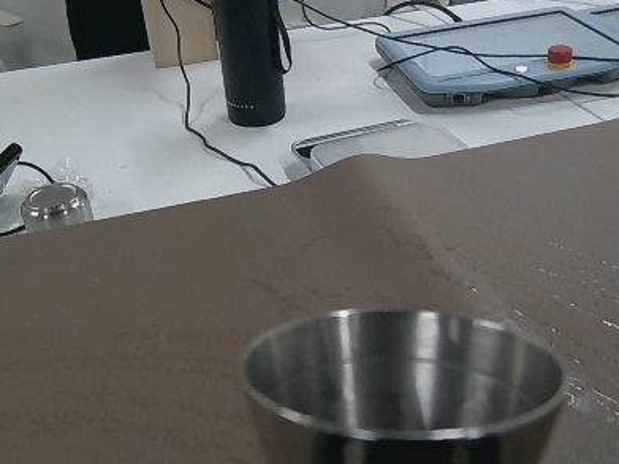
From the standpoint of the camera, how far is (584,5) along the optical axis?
113.6 cm

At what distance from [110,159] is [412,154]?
0.34m

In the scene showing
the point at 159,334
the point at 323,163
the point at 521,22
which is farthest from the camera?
the point at 521,22

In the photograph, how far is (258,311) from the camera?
0.41 metres

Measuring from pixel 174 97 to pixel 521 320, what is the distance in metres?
0.69

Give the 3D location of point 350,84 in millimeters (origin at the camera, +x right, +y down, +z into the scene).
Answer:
(54, -194, 963)

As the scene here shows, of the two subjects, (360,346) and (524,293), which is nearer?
(360,346)

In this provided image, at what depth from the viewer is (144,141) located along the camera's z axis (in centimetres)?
85.7

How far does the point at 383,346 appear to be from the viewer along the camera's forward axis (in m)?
0.20

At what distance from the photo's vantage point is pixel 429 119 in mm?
853

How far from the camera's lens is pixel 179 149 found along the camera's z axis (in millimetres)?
830

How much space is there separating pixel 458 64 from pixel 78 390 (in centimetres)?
69.1

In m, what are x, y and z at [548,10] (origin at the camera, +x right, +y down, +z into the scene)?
(0.350, -0.324, 1.062)

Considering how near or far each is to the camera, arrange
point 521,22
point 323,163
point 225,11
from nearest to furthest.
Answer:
point 323,163, point 225,11, point 521,22

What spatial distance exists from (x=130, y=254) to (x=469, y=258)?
8.20 inches

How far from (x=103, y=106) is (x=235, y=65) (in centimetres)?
21.8

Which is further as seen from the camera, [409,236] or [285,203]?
[285,203]

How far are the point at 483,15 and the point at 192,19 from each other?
469 millimetres

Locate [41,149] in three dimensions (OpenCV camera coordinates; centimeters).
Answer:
(-30.7, -9.5, 85.1)

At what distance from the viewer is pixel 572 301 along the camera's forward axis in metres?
0.39

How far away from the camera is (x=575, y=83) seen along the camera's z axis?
89.8 cm

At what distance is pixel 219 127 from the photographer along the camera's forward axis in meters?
0.88

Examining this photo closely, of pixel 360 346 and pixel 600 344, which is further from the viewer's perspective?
pixel 600 344
